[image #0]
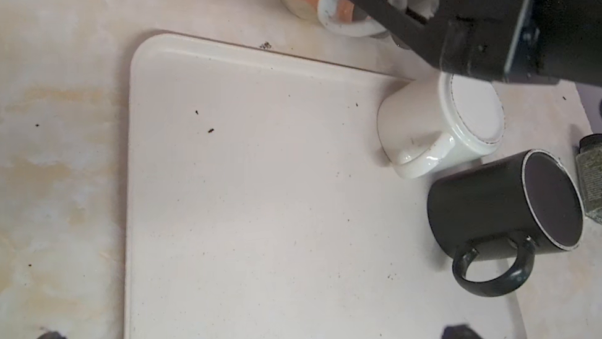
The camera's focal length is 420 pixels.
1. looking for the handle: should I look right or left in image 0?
right
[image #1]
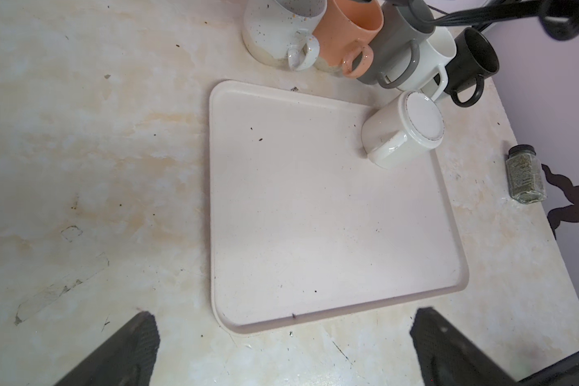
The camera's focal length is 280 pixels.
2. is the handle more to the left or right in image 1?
right
